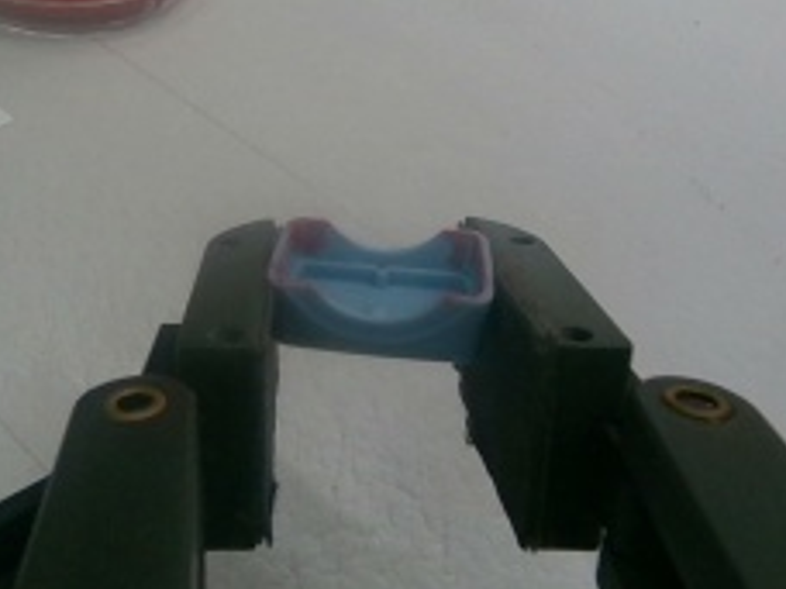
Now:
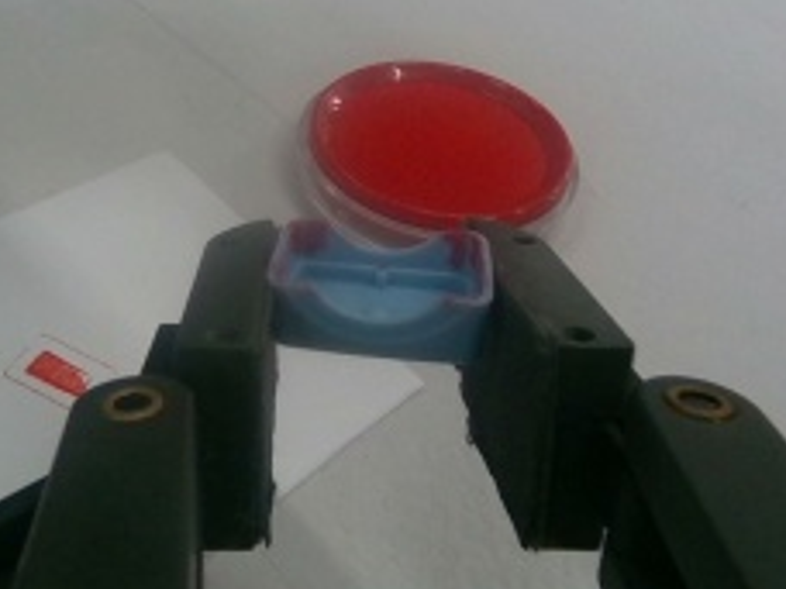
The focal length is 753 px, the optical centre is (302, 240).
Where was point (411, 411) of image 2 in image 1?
out of view
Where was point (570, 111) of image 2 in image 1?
out of view
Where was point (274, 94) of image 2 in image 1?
out of view
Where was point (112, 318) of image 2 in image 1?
out of view
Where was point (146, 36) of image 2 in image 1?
out of view
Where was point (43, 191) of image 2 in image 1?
out of view
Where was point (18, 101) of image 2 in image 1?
out of view
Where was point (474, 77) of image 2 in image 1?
out of view
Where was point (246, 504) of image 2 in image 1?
on the gripper
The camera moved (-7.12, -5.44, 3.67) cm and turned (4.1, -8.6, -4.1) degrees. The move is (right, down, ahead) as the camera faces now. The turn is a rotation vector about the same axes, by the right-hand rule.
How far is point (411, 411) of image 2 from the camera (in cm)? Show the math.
Match in image 1: out of view, so can't triangulate
Depth by eye ≈ 16.5 cm
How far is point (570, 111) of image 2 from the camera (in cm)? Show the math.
Match in image 1: out of view, so can't triangulate
Depth by eye ≈ 25.3 cm
